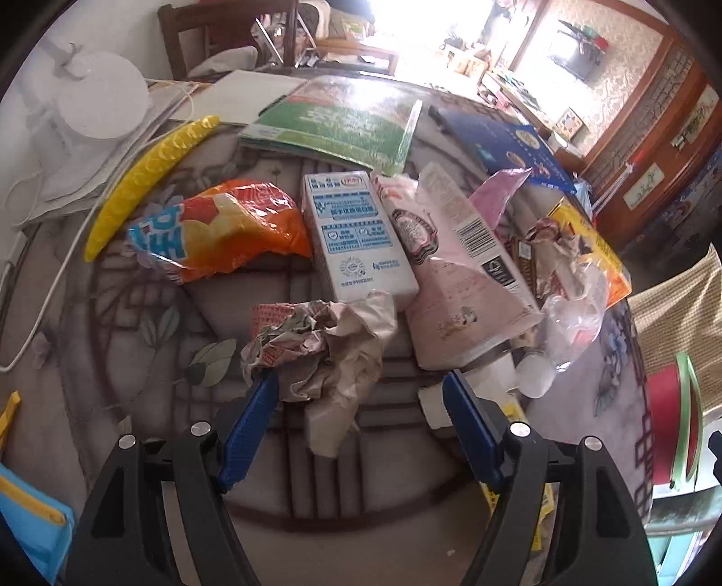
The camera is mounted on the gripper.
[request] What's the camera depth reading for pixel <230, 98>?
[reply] The camera is 28.4 cm from pixel <230, 98>.
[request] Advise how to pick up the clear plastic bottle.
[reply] Grip it gently around the body so the thin plastic doesn't collapse, and move nearby wrappers aside first.
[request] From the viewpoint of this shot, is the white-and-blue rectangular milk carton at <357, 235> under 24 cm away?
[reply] yes
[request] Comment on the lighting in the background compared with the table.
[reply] Bright, overexposed background; dimmer table.
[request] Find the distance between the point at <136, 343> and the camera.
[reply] 14.8 cm.
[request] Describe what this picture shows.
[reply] A two-fingered gripper with blue pads is over a cluttered table holding crumpled paper, a blue-and-white carton, snack packaging, a clear plastic bottle and books or folders, with a bright room behind.
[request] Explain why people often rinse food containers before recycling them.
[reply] Rinsing removes food residue that could cause smells, attract pests or contaminate other recyclables.
